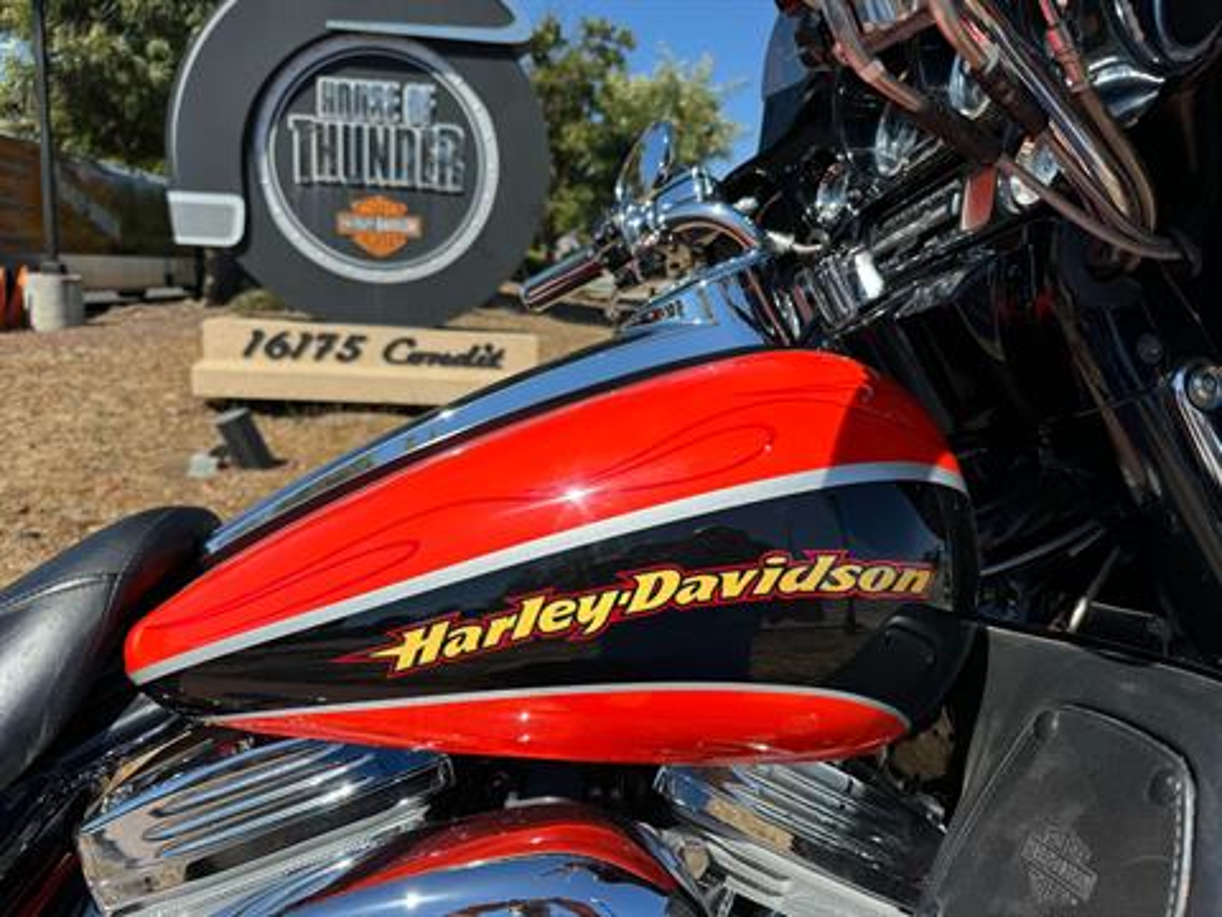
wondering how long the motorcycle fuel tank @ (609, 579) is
Roughly 54.5 cm.
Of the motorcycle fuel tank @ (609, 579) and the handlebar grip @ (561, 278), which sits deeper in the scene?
The handlebar grip.
